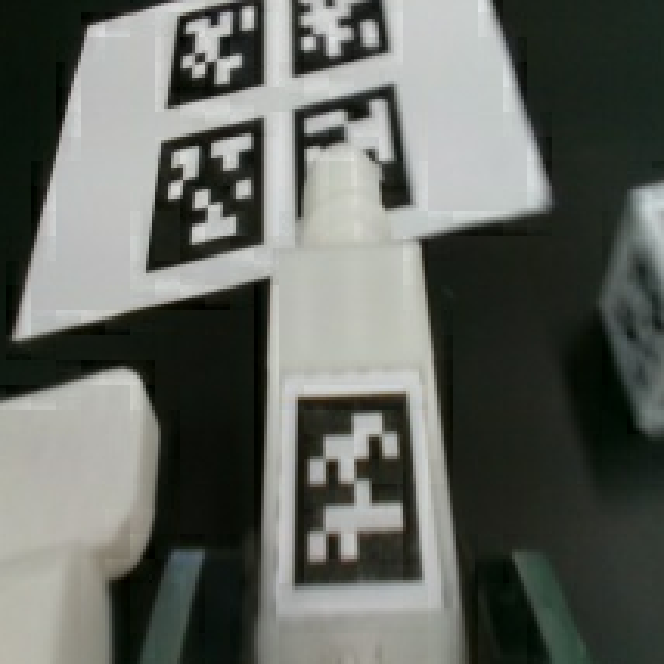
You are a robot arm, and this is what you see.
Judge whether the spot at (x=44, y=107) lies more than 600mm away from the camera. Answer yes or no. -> no
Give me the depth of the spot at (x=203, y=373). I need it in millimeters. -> Maybe 178mm.
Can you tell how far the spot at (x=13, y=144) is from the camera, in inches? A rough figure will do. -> The depth is 10in.
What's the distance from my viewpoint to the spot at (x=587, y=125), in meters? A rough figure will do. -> Roughly 0.20m from the viewpoint.
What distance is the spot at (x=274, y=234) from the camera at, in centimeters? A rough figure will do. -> 20cm.
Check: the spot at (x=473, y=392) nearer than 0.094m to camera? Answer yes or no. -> no
